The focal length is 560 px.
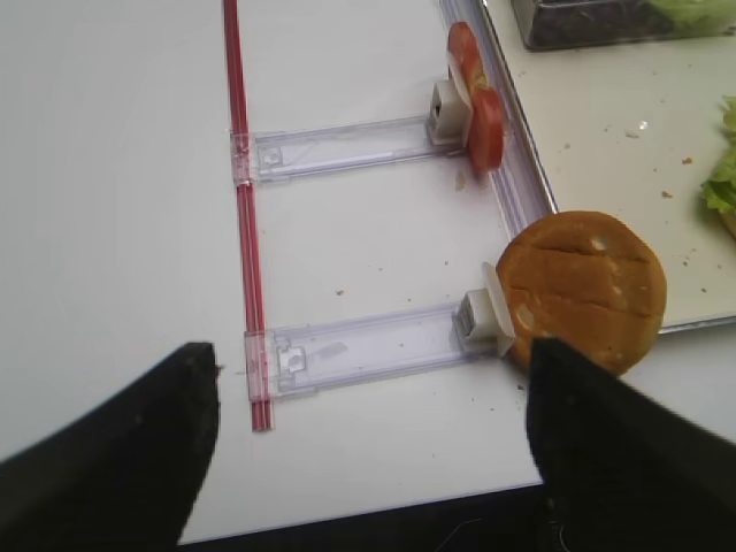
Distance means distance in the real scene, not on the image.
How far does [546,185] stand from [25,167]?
33.7 centimetres

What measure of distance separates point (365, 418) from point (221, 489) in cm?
8.1

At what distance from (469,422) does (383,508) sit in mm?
63

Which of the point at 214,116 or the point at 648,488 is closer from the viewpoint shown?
the point at 648,488

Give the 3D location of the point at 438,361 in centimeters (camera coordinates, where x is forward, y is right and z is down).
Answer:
(31.7, 3.9, 6.4)

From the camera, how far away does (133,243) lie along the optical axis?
35.2 cm

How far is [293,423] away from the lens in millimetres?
304

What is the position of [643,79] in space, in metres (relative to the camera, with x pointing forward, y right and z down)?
(0.400, 0.193, -0.119)

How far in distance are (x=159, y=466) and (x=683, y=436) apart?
7.9 centimetres

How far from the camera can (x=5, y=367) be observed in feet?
1.046

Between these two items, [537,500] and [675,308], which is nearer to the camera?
[537,500]

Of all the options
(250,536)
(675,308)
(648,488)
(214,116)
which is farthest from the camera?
(214,116)

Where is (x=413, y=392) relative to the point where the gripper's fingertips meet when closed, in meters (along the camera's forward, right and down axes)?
(0.189, 0.023, 0.051)

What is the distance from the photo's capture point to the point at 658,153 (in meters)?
0.373

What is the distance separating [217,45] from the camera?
42.1cm

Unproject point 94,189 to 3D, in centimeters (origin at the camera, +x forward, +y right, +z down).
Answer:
(36.8, -17.8, -3.9)

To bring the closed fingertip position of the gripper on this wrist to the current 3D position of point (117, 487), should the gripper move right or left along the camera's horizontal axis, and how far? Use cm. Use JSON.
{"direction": "left", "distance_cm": 3.5}

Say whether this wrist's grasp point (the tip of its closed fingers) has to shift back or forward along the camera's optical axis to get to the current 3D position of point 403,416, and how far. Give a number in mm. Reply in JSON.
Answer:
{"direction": "forward", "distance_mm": 184}

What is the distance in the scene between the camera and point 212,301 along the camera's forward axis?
33.4cm

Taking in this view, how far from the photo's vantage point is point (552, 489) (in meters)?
0.107

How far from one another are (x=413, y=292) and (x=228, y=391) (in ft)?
0.390

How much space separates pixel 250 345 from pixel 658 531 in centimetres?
27.3

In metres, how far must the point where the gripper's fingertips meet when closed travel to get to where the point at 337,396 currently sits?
0.197

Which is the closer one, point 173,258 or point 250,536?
point 250,536

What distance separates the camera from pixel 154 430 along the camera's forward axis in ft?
0.295

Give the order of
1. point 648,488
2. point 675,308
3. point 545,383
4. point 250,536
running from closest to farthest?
point 648,488, point 545,383, point 250,536, point 675,308

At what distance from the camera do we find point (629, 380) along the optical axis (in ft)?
1.025
